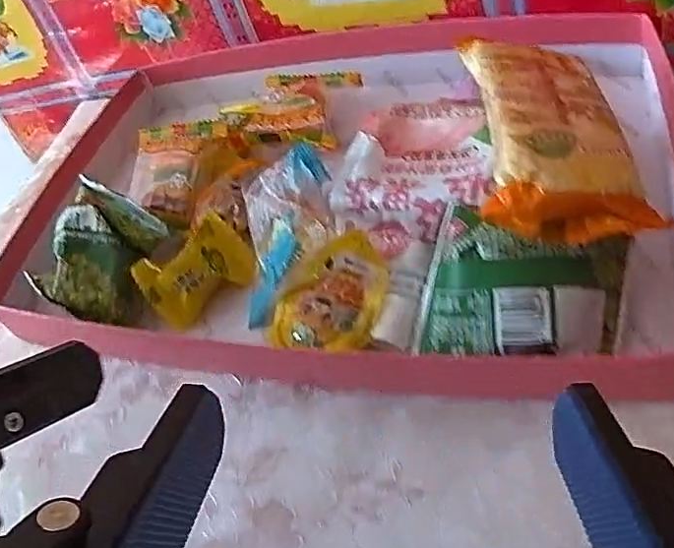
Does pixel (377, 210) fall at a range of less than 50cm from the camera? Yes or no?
yes

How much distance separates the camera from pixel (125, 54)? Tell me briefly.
Approximately 35.2cm.

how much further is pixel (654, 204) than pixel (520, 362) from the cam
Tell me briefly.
Close to 4.8cm.

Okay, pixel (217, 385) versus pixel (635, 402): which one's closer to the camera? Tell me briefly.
Pixel (635, 402) is the nearer one.

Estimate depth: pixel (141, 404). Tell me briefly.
The camera is 21.4cm from pixel (141, 404).

